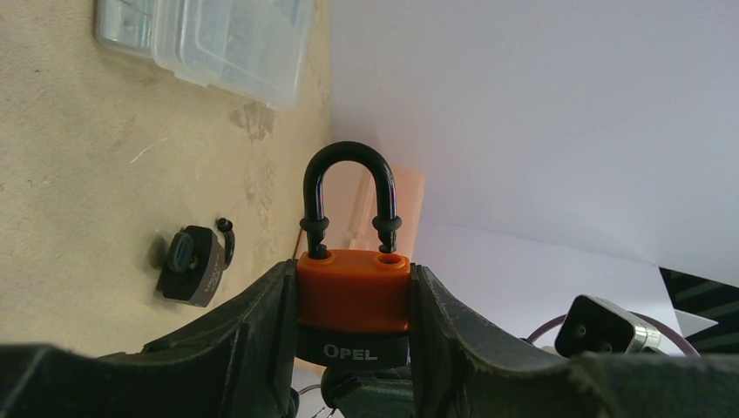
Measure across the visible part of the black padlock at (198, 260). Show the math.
Physical size ~ 5.7 cm
Edge pixels: (185, 302), (209, 228)
Apparent size = sqrt((209 - 185)**2 + (302 - 228)**2) = 78 px
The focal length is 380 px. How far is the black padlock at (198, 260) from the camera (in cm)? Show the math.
Depth = focal length * physical size / apparent size = 380 * 5.7 / 78 = 27.8 cm
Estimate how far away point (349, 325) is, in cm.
12.8
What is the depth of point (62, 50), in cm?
16.1
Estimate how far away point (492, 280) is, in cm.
94.6
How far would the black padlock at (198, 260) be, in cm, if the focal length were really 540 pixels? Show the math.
Depth = focal length * physical size / apparent size = 540 * 5.7 / 78 = 39.5 cm
